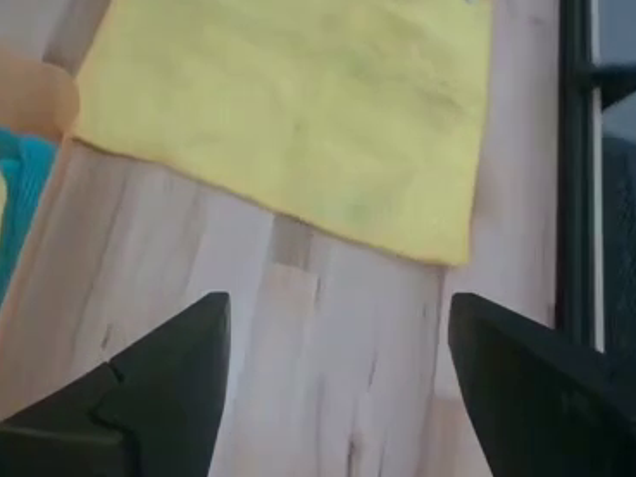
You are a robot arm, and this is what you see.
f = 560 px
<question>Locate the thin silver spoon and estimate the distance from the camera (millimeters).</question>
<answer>There isn't a thin silver spoon in this view.</answer>
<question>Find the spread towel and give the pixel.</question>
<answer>(304,76)</answer>
